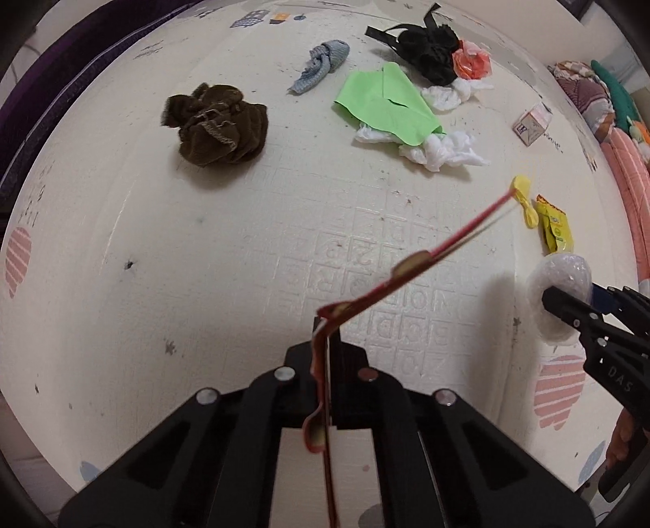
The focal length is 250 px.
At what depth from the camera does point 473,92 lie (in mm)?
243

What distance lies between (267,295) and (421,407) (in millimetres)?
138

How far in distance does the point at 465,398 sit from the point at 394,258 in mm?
145

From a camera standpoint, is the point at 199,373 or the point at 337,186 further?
the point at 337,186

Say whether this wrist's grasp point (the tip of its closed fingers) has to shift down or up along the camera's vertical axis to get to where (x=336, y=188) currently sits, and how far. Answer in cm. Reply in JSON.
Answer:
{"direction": "up", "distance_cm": 10.0}

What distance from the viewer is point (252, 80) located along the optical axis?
0.24 m

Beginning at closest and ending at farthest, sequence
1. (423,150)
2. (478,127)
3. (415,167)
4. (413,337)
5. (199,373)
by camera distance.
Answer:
1. (199,373)
2. (413,337)
3. (423,150)
4. (415,167)
5. (478,127)

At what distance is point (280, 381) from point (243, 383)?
4.36 inches

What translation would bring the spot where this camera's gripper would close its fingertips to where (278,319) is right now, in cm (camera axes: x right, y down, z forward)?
(-3.5, 0.6, 4.7)

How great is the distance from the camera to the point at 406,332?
0.18 metres

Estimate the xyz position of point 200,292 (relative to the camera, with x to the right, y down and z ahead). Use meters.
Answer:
(-0.098, 0.023, 0.175)

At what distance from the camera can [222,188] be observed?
19.9cm

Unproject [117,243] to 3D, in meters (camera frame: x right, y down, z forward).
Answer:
(-0.197, -0.018, 0.173)

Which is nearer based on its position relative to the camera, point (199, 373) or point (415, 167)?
point (199, 373)

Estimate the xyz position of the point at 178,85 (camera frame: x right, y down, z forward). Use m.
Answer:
(-0.203, -0.242, 0.231)

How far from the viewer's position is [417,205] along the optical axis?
8.49 inches

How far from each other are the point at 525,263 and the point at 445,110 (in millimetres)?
217

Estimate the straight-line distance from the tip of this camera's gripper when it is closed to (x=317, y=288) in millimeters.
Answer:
59

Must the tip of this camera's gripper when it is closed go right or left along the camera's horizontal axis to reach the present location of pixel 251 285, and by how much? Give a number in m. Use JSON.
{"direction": "left", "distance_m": 0.056}

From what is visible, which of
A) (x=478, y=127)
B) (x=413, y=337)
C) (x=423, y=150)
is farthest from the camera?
(x=478, y=127)

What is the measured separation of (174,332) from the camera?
0.16 meters

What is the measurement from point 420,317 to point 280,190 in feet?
0.52

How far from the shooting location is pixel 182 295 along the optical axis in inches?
6.79

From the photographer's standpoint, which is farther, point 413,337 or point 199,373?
point 413,337

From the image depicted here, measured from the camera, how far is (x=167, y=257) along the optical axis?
0.18 meters

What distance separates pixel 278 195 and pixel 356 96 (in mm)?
160

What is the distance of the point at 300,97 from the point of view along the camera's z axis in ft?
0.78
